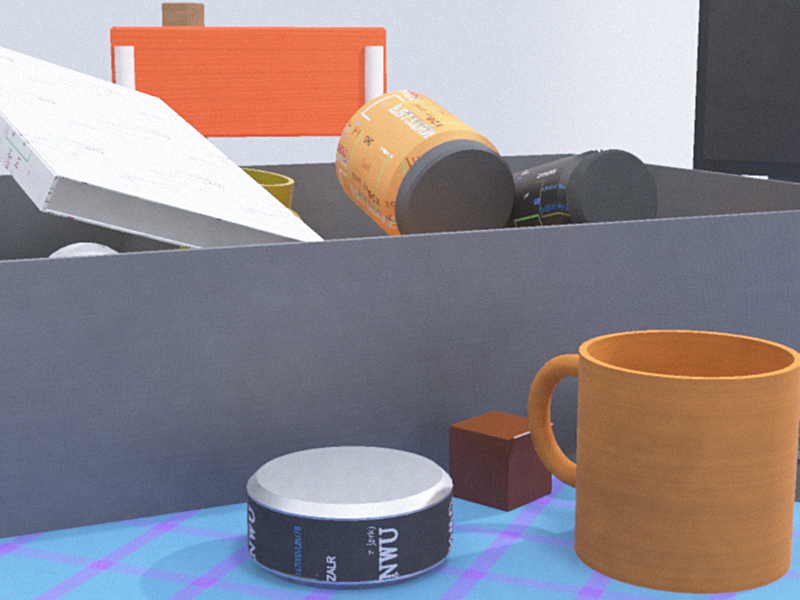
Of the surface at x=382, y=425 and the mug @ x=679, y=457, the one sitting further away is the surface at x=382, y=425.
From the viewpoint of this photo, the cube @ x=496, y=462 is sixty-one centimetres away.
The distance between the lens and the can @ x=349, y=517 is fifty-two centimetres.
